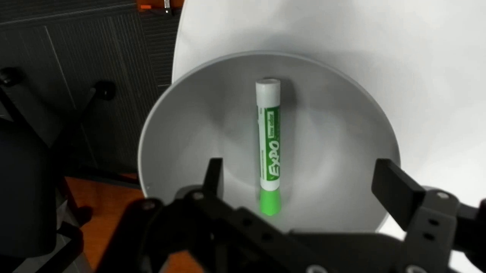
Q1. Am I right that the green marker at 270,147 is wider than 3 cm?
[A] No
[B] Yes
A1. [A]

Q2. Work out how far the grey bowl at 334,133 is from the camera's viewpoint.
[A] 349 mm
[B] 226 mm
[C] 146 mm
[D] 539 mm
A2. [B]

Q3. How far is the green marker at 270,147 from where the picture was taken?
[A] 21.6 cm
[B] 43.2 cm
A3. [A]

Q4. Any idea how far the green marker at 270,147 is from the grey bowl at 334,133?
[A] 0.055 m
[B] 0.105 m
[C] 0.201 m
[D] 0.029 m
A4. [A]

